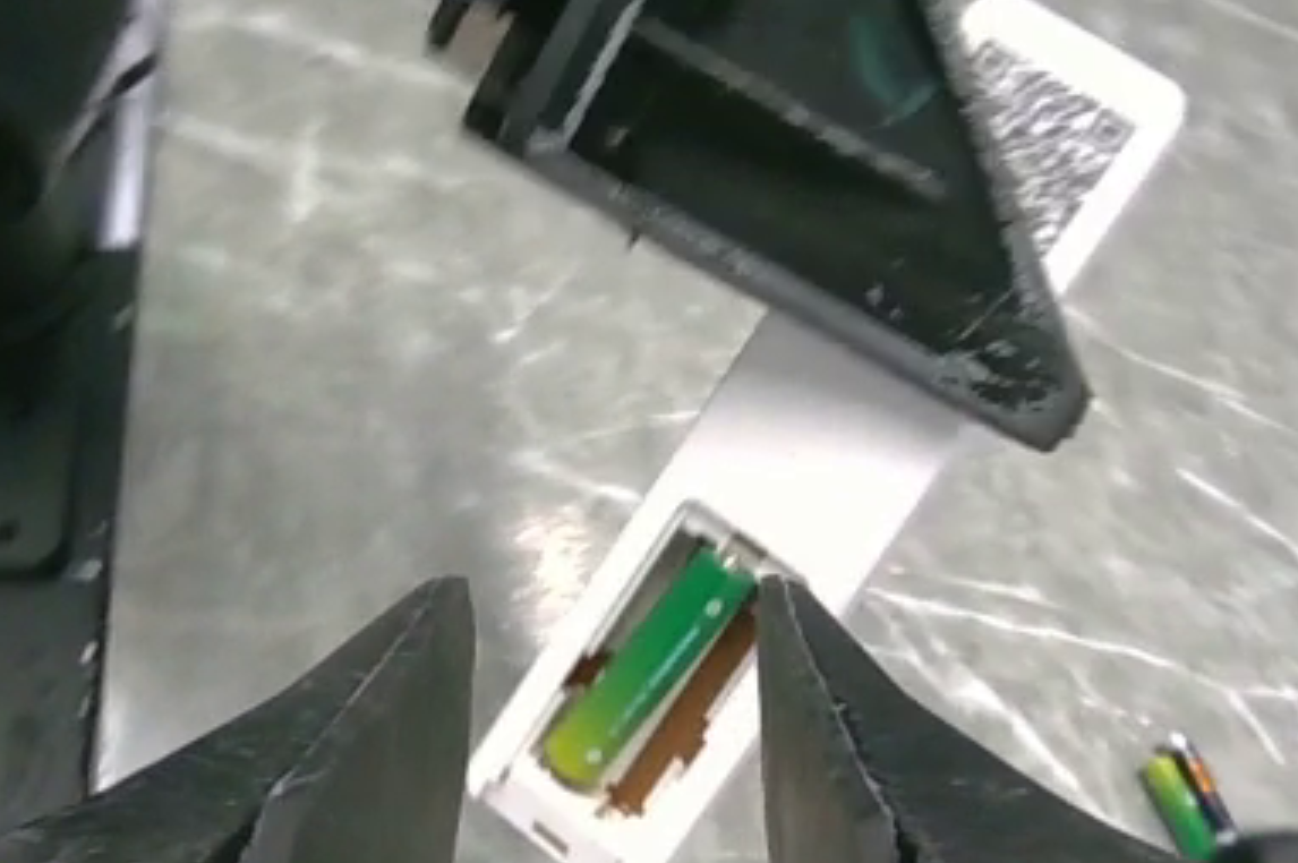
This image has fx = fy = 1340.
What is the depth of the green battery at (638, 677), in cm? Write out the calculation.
Physical span ≈ 4.4 cm
Endpoints: (558, 779), (730, 564)
Apparent span = √((730 - 558)² + (779 - 564)²) = 275 px
Distance from the camera = focal length × physical span / apparent span = 1340 × 4.4 / 275 = 21.4 cm
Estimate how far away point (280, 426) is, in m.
0.421
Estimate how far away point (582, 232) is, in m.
0.484
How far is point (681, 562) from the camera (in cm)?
20.9
